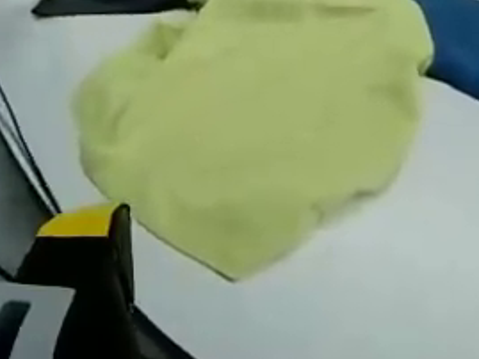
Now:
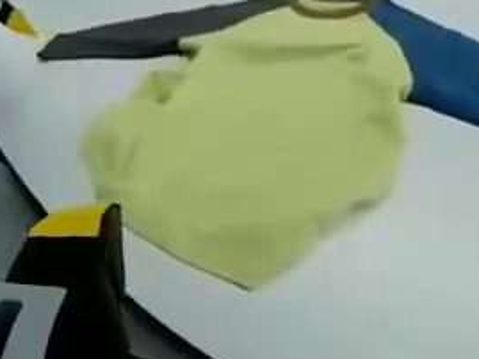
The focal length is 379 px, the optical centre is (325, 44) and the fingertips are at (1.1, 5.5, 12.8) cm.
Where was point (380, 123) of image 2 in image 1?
[394, 97]
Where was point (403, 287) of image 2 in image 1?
[402, 288]
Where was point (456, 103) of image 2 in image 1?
[477, 82]
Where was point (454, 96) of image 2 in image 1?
[476, 74]
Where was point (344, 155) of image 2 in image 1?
[352, 131]
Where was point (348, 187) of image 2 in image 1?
[353, 167]
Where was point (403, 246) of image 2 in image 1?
[407, 241]
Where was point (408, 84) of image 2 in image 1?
[428, 56]
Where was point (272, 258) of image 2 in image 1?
[263, 246]
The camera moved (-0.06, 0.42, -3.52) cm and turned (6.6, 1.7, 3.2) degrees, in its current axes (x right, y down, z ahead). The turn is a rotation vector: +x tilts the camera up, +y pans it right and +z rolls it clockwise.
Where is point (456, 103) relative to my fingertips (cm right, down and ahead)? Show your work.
In image 1: (477, 82)
Lens distortion: too large to triangulate
Estimated depth ≈ 35.8 cm
Right of the camera ≈ 13.1 cm
Down from the camera ≈ 5.9 cm
From the fingertips = (right, down, depth) - fingertips = (13.1, 5.9, 35.8) - (1.1, 5.5, 12.8) = (12.0, 0.4, 23.0) cm
If I closed now, would that point be between the fingertips? no
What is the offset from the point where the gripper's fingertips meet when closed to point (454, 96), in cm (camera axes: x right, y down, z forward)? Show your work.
In image 1: (476, 74)
Lens distortion: too large to triangulate
Estimated depth ≈ 36.5 cm
Right of the camera ≈ 13.2 cm
Down from the camera ≈ 5.3 cm
From the fingertips = (right, down, depth) - fingertips = (13.2, 5.3, 36.5) - (1.1, 5.5, 12.8) = (12.1, -0.2, 23.7) cm
If I closed now, would that point be between the fingertips? no
